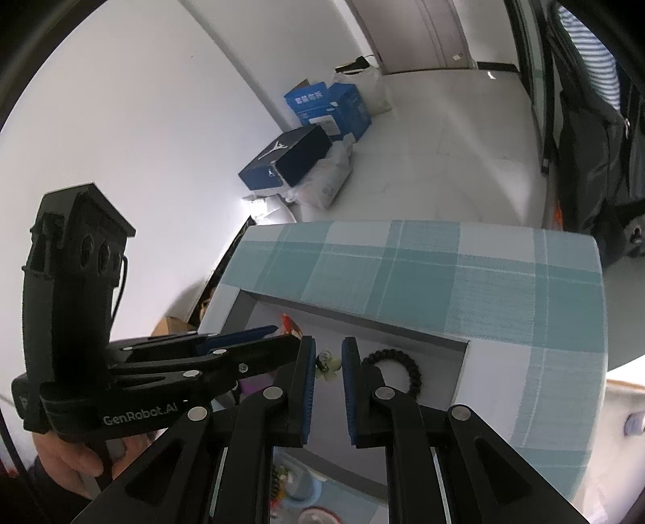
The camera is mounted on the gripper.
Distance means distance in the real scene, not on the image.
The segment joining point (487, 151) and point (352, 262) has a length of 957 millimeters.
The segment joining point (367, 412) and point (436, 349) has a length of 115 millimeters.
The segment joining point (414, 227) and point (410, 186) has a length of 718 millimeters.
Comparing point (487, 151) and point (367, 412), the smaller distance from the camera belongs to point (367, 412).
From the lens, point (352, 262) is about 243 millimeters away.
Of point (311, 363) and point (414, 227), the one with the larger depth is point (414, 227).
The depth offset of point (410, 186) relative to point (436, 349) is 680 millimeters.
